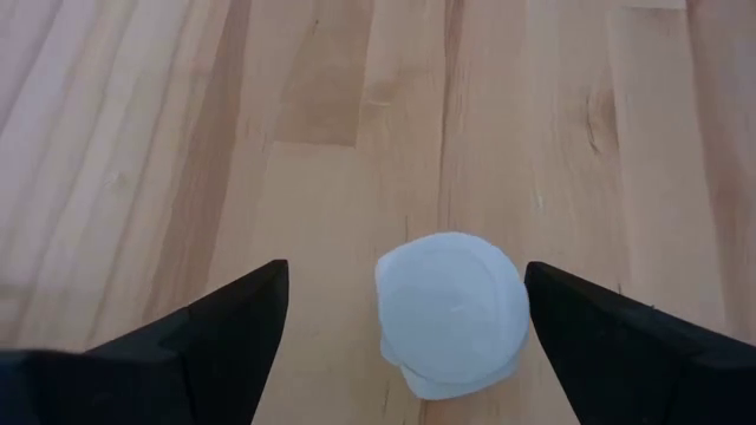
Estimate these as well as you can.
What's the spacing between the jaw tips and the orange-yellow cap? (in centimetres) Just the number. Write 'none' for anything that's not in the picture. none
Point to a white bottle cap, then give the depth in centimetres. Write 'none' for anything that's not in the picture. 453,309, 9.7 centimetres
